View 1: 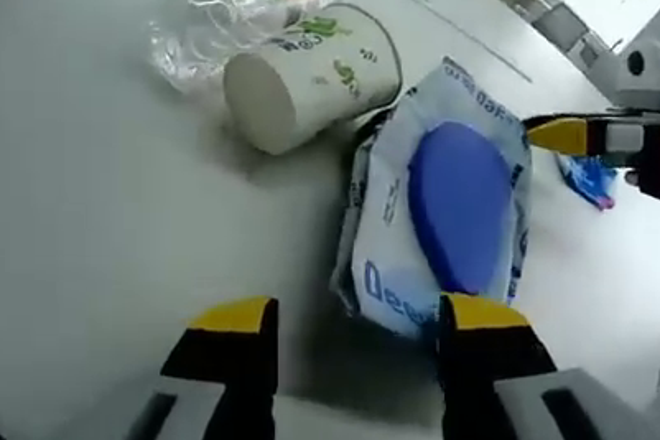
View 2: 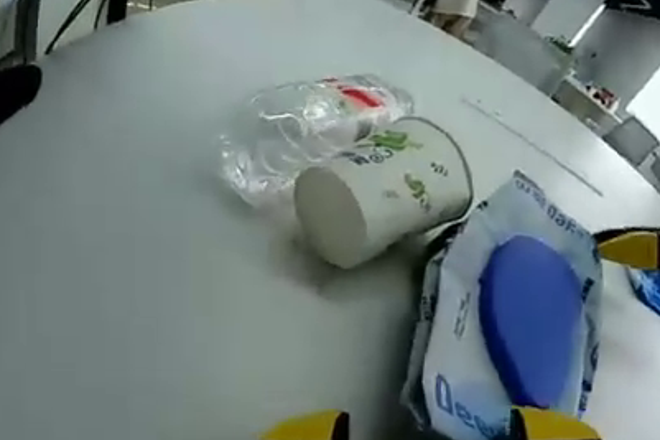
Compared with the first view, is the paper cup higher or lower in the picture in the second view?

lower

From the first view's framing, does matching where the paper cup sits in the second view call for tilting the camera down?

no

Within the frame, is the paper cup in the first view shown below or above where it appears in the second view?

above

